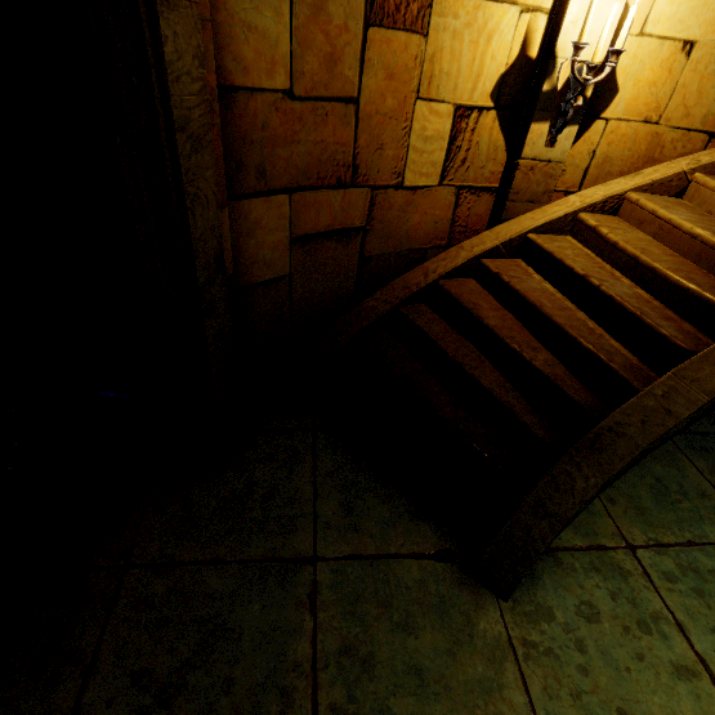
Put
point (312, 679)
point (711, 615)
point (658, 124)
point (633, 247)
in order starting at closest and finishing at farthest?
point (312, 679), point (711, 615), point (633, 247), point (658, 124)

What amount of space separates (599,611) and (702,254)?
2.56 meters

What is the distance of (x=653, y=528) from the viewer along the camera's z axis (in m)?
3.01

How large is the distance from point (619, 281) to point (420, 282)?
5.31ft

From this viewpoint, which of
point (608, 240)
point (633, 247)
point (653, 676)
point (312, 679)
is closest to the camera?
point (312, 679)

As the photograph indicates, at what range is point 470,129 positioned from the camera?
3635mm

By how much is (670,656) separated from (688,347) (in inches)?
71.8

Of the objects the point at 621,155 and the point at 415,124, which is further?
the point at 621,155

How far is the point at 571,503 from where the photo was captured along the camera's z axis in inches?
95.9

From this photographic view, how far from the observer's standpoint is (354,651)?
2.19 metres

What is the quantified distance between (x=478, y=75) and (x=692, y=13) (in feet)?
5.89

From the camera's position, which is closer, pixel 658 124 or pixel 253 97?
pixel 253 97

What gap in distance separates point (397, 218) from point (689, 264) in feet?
7.55

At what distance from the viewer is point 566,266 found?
3.44 m

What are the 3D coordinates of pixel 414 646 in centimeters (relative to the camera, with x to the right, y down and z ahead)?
(32, 161, 223)

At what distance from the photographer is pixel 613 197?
3.83 meters

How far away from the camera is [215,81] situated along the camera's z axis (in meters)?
2.39

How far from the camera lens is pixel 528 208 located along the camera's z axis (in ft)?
13.4

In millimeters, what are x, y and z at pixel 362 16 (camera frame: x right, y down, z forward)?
(37, -2215, 2777)

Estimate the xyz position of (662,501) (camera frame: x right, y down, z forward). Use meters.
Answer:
(2.46, 1.16, 3.22)

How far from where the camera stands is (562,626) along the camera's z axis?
7.83ft

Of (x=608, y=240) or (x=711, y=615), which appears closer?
(x=711, y=615)

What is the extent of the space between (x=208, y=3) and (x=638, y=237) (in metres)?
3.42
